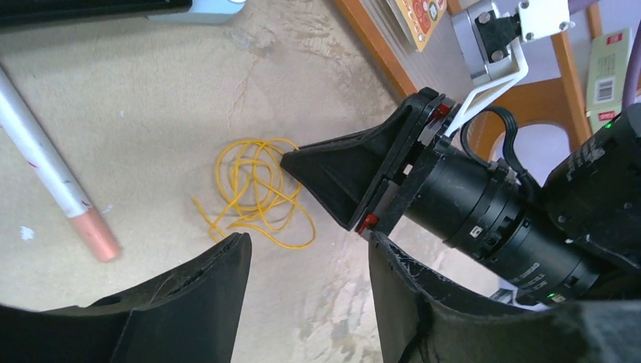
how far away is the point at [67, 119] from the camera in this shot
Roughly 0.181 meters.
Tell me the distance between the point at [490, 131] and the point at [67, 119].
Just about 0.502 meters.
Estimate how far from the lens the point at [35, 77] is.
The point at [35, 77] sits about 0.172 meters away.
